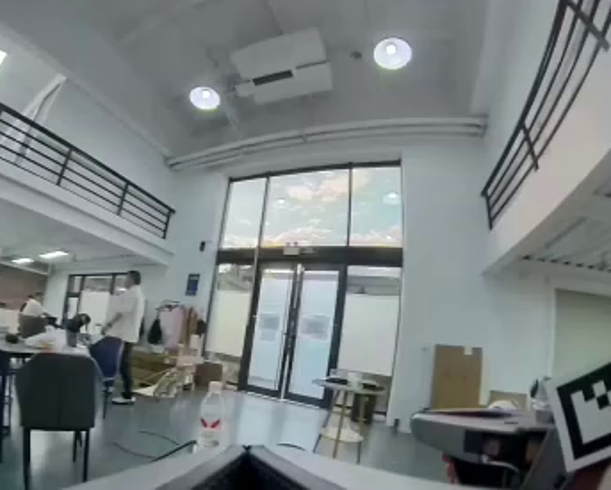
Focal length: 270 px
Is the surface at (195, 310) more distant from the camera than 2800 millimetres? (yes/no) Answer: Yes
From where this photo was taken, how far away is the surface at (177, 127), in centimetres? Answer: It's roughly 522.8 centimetres from the lens.
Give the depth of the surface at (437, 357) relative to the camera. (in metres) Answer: Around 3.523 metres.
